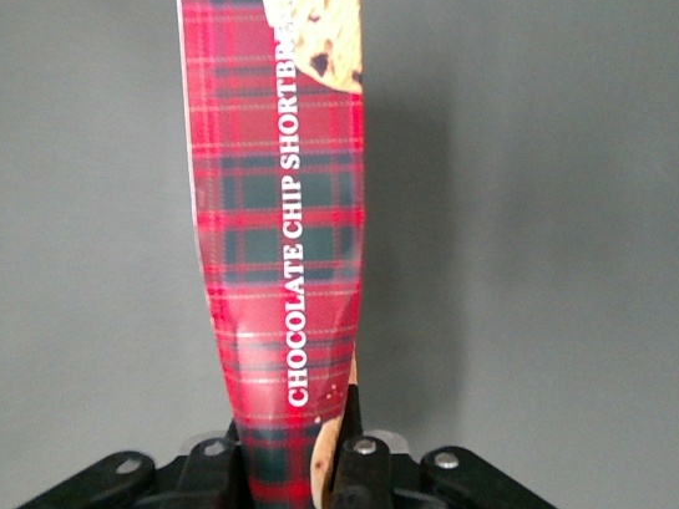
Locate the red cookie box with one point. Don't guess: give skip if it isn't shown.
(279, 228)

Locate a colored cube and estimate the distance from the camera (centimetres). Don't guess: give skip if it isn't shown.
skip

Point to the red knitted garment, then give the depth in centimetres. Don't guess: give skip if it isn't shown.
skip

